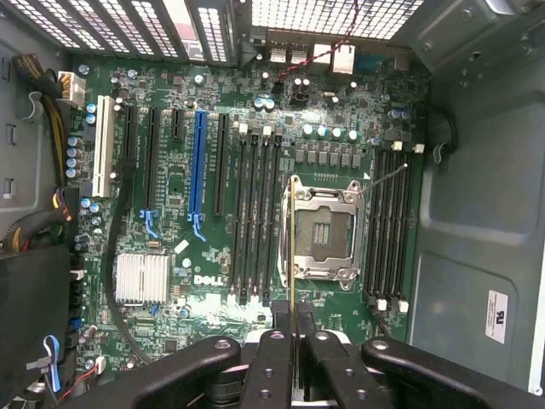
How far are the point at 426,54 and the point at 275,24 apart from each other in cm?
11.7

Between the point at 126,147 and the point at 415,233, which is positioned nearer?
the point at 126,147

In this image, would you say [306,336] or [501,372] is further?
[501,372]

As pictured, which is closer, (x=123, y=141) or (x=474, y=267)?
(x=474, y=267)

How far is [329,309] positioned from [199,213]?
0.150 meters

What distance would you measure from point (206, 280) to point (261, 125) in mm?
149

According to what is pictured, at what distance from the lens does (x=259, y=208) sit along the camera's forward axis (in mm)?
305

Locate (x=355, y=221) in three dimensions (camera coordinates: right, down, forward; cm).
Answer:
(7.7, 1.2, 31.0)

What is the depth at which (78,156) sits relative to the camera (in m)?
0.292

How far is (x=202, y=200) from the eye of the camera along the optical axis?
30.3cm

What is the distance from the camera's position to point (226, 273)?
0.308 m

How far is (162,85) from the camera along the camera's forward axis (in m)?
0.297

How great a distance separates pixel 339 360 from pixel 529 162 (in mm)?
184

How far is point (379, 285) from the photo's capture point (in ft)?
1.021

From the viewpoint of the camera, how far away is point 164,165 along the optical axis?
301mm

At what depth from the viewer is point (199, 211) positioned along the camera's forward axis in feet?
0.984

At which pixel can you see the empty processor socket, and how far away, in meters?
(323, 232), 0.309 meters

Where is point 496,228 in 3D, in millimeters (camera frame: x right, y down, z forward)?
(149, 13, 219)

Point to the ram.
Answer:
(294, 246)
